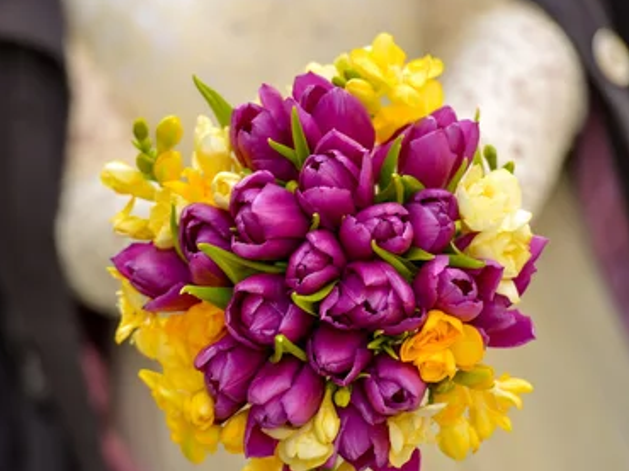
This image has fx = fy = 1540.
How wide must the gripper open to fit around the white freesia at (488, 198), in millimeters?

Approx. 34 millimetres.

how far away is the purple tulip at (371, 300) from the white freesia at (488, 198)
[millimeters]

Approx. 84 millimetres.

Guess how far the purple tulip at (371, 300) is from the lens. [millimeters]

Approx. 767 millimetres.

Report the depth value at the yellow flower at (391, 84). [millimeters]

Approx. 814 millimetres.

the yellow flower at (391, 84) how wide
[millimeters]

Approx. 59 millimetres.

